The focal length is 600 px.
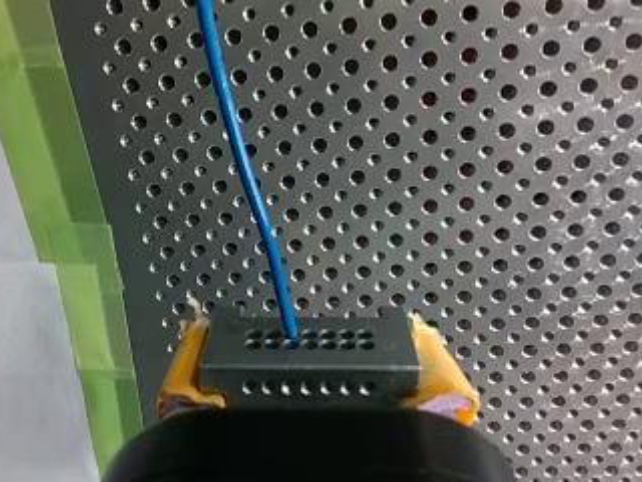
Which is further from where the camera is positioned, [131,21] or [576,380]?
[576,380]

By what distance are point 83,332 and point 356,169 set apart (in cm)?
21.3

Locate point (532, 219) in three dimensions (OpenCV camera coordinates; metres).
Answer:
(0.120, -0.012, 0.349)

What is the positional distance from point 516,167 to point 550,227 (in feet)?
0.139

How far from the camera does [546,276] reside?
0.362 m

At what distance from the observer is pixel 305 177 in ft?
1.135

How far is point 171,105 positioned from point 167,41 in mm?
33

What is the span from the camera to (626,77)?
31.5 centimetres

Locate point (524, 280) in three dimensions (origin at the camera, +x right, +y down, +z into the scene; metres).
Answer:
(0.121, 0.023, 0.364)

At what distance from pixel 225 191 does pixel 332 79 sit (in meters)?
0.088

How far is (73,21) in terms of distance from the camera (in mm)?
319

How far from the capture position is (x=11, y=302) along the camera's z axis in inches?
15.50

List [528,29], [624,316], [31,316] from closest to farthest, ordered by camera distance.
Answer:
1. [528,29]
2. [624,316]
3. [31,316]

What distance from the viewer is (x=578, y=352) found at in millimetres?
382

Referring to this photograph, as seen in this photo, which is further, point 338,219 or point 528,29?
point 338,219

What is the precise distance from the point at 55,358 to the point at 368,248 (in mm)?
230

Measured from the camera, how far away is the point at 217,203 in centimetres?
35.5

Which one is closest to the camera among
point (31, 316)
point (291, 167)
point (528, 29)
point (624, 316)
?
point (528, 29)

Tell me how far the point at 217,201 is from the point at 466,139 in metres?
0.145

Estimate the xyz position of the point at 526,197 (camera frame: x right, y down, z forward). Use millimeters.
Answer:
(115, -24, 343)

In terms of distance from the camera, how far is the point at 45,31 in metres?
0.321

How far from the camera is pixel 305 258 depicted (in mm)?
366

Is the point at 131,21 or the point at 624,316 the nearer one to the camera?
the point at 131,21
